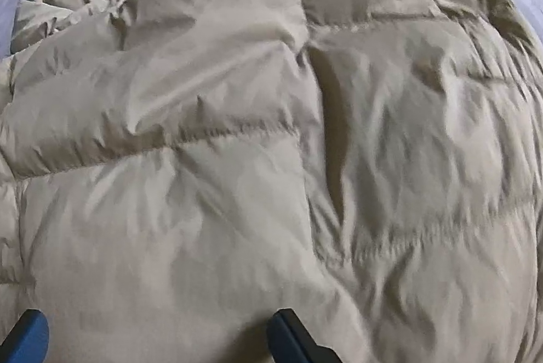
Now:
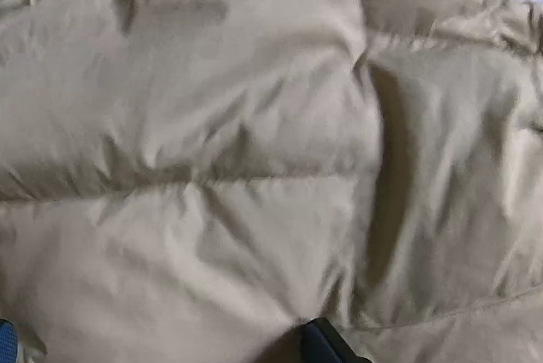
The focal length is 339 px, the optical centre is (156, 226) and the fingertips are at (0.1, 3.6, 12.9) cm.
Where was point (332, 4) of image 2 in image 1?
[273, 7]
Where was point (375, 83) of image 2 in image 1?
[311, 59]
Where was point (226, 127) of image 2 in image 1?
[187, 100]
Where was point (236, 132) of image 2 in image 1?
[195, 103]
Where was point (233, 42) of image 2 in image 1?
[193, 44]
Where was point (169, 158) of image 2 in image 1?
[146, 126]
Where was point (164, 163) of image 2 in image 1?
[142, 129]
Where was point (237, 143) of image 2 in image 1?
[197, 111]
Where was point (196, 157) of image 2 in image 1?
[167, 124]
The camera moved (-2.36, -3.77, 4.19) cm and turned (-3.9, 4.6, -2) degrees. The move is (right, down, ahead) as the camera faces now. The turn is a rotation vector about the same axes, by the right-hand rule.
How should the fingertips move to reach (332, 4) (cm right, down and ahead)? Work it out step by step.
Match in image 1: (273, 7)
Lens distortion: too large to triangulate
Depth ≈ 12.9 cm
Right of the camera ≈ 9.1 cm
Down from the camera ≈ -11.4 cm
Offset = (right, down, depth) - fingertips = (9.1, -11.4, 12.9) - (0.1, 3.6, 12.9) = (9.0, -15.0, 0.0) cm
Between the fingers? no
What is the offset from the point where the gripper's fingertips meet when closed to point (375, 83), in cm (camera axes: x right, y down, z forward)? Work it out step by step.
Match in image 1: (311, 59)
Lens distortion: too large to triangulate
Depth ≈ 12.1 cm
Right of the camera ≈ 10.0 cm
Down from the camera ≈ -6.5 cm
Offset = (right, down, depth) - fingertips = (10.0, -6.5, 12.1) - (0.1, 3.6, 12.9) = (9.9, -10.1, -0.8) cm
Between the fingers? no
